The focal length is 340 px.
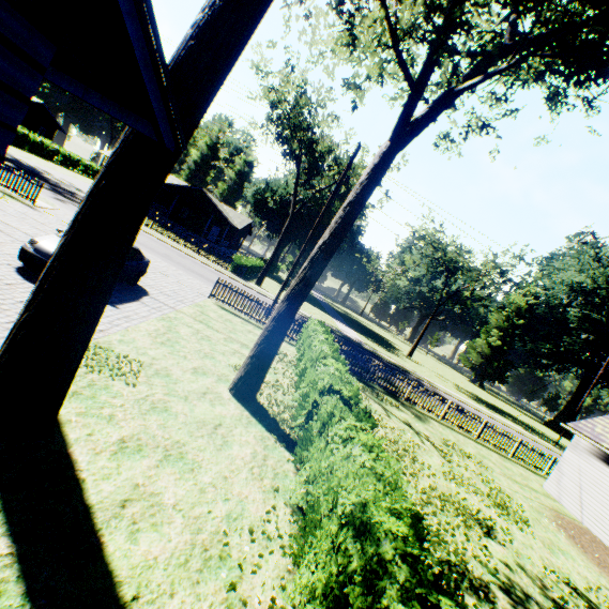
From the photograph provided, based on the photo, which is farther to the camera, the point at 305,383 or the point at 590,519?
the point at 590,519

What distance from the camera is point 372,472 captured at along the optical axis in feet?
17.8

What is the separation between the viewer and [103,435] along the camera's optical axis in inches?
224

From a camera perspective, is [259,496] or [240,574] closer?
[240,574]

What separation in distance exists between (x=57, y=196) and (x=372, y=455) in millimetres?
28268

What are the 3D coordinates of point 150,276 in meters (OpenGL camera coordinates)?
(-7.44, 1.37, -16.84)

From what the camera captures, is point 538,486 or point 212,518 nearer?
point 212,518

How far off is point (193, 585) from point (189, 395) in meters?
4.47

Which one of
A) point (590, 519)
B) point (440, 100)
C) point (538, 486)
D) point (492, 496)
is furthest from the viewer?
point (538, 486)

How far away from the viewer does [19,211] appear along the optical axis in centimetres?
1585

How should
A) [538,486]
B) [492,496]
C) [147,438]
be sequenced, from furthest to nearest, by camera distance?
1. [538,486]
2. [492,496]
3. [147,438]

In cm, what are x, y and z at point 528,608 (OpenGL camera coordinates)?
(466, -632, -707)

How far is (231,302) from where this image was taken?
19037 mm

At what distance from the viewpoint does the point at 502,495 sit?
1271 centimetres

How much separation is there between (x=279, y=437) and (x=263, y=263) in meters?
47.2

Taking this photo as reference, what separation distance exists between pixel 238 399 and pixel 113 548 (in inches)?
204

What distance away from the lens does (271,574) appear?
15.8 feet

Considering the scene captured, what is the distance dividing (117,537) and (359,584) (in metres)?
2.97

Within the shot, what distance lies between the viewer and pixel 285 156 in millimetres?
33307

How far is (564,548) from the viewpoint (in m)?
11.2

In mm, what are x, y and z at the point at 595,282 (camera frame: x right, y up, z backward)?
(45695, 3562, -52151)

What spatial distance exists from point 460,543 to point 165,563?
716 centimetres

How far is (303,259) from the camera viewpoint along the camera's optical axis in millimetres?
69914
